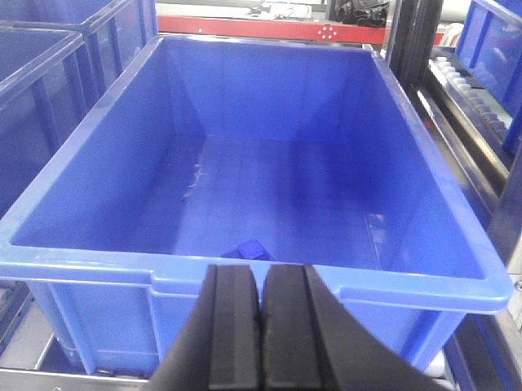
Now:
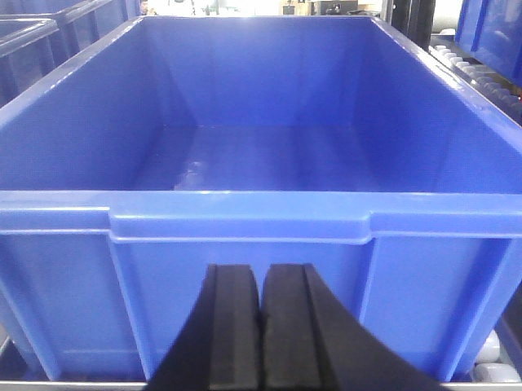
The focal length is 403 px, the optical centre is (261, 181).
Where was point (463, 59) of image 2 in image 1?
[461, 74]
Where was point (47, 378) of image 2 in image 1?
[85, 370]
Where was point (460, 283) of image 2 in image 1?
[407, 330]
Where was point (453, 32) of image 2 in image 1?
[456, 44]
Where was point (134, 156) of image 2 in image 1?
[151, 170]
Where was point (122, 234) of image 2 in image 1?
[160, 290]
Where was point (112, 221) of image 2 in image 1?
[152, 281]
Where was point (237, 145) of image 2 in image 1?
[242, 159]
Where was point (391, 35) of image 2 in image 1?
[385, 76]
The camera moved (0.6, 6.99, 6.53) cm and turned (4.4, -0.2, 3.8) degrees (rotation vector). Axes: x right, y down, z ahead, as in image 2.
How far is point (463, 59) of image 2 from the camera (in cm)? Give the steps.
Match in image 1: (461, 74)
Lens distortion: small
Corrected for the turn = (461, 74) rotated by (-4.4, 0.2, -3.8) degrees = (453, 94)
Parallax in y = 94 − 59 = 35 px
Pixels from centre = 94 − 181 = -87 px
Depth = (focal length × move down − pixels from centre × move ahead) ÷ parallax = (403 × 6.99 − (-87) × 6.53) ÷ 35 = (2816.97 − (-568.11)) ÷ 35 = 3385.08 ÷ 35 = 96.7 cm
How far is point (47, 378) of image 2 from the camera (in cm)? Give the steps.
Match in image 1: (85, 370)
Lens distortion: small
Corrected for the turn = (85, 370) rotated by (-4.4, 0.2, -3.8) degrees = (94, 421)
Parallax in x = 94 − 47 = 47 px
Pixels from centre = 94 − 261 = -167 px
Depth = (focal length × move right − pixels from centre × move ahead) ÷ parallax = (403 × 0.6 − (-167) × 6.53) ÷ 47 = (241.8 − (-1090.51)) ÷ 47 = 1332.31 ÷ 47 = 28.3 cm
